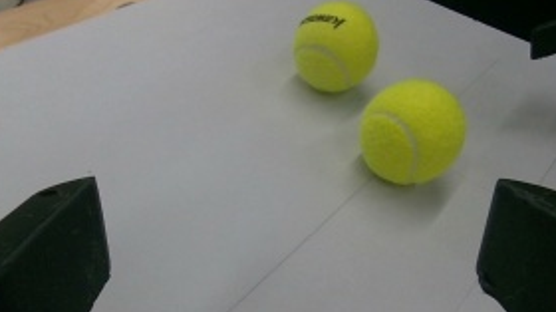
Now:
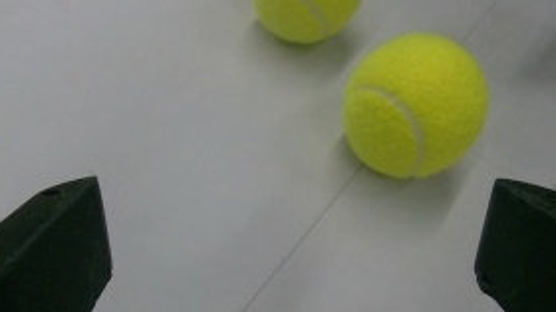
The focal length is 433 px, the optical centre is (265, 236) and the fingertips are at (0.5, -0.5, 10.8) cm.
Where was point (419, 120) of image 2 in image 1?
[415, 134]
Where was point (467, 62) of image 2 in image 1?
[449, 98]
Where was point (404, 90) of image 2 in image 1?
[403, 113]
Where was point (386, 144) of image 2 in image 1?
[390, 152]
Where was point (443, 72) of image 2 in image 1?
[431, 102]
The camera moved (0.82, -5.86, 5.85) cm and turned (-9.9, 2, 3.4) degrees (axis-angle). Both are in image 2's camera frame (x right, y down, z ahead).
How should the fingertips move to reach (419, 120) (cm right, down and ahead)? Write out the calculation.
In image 1: (415, 134)
Lens distortion: small
With the camera's turn undone = (415, 134) rotated by (9.9, -2, -3.4) degrees = (398, 44)
Parallax in y = 44 - 120 = -76 px
Pixels from centre = 44 - 236 = -192 px
Depth = (focal length × move down - pixels from centre × move ahead) / parallax = (433 × (-5.86) - (-192) × 5.85) / (-76) = (-2537.38 - (-1123.2)) / (-76) = -1414.18 / (-76) = 18.6 cm
Right of the camera = (x - centre x) × depth / focal length = (419 - 265) × 18.6 / 433 = 6.6 cm
Down from the camera = (y - centre y) × depth / focal length = (120 - 236) × 18.6 / 433 = -5.0 cm
From the fingertips = (right, down, depth) - fingertips = (6.6, -5.0, 18.6) - (0.5, -0.5, 10.8) = (6.1, -4.5, 7.8) cm
Would closing now pinch that exact spot? no
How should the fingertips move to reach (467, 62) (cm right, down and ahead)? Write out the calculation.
In image 1: (449, 98)
Lens distortion: small
With the camera's turn undone = (449, 98) rotated by (9.9, -2, -3.4) degrees = (433, 1)
Parallax in y = 1 - 62 = -61 px
Pixels from centre = 1 - 236 = -235 px
Depth = (focal length × move down - pixels from centre × move ahead) / parallax = (433 × (-5.86) - (-235) × 5.85) / (-61) = (-2537.38 - (-1374.75)) / (-61) = -1162.63 / (-61) = 19.1 cm
Right of the camera = (x - centre x) × depth / focal length = (467 - 265) × 19.1 / 433 = 8.9 cm
Down from the camera = (y - centre y) × depth / focal length = (62 - 236) × 19.1 / 433 = -7.7 cm
From the fingertips = (right, down, depth) - fingertips = (8.9, -7.7, 19.1) - (0.5, -0.5, 10.8) = (8.4, -7.2, 8.3) cm
Would closing now pinch that exact spot? no
